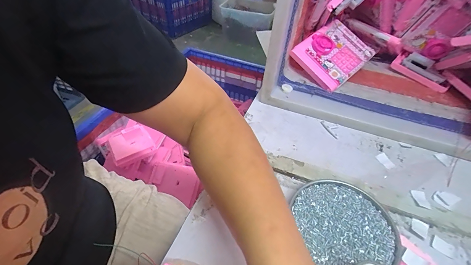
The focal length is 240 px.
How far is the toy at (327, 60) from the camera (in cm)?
55.5
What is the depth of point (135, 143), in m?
0.794
